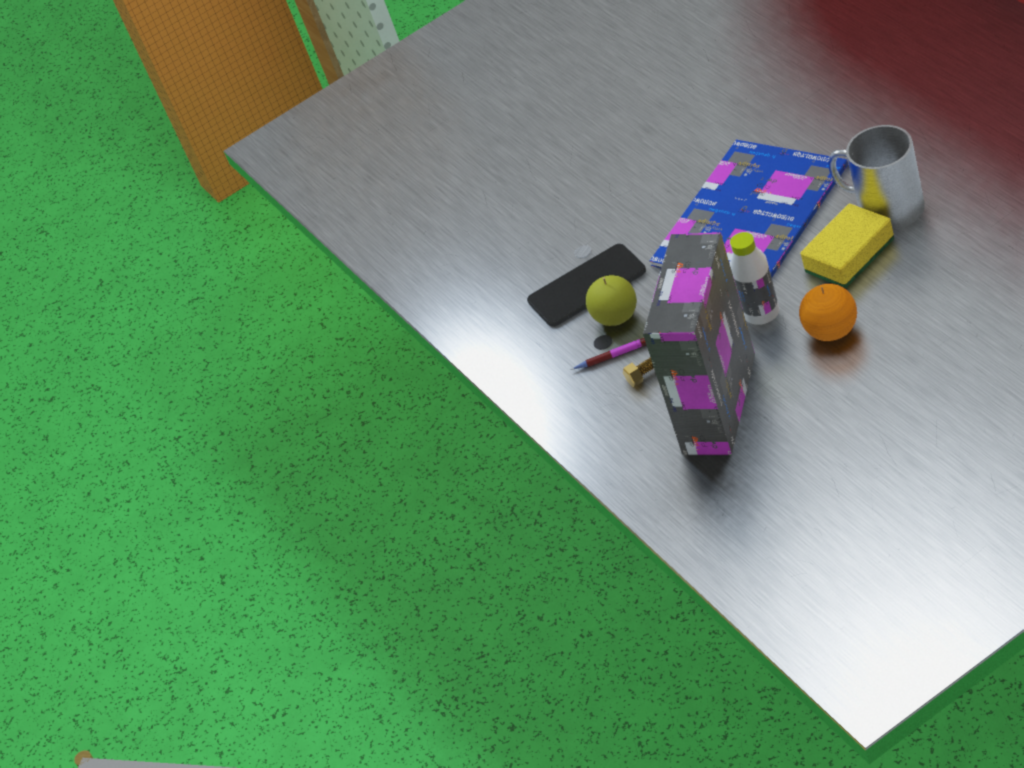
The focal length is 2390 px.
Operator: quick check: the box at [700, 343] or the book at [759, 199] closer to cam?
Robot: The box.
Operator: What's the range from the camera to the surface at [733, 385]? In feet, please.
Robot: 9.5 ft.
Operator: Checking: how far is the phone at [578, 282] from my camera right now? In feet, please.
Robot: 10.4 ft.
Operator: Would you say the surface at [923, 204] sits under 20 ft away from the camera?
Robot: Yes.
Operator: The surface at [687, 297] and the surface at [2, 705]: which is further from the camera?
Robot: The surface at [2, 705].
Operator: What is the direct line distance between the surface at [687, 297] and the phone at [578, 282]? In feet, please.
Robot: 1.3 ft.
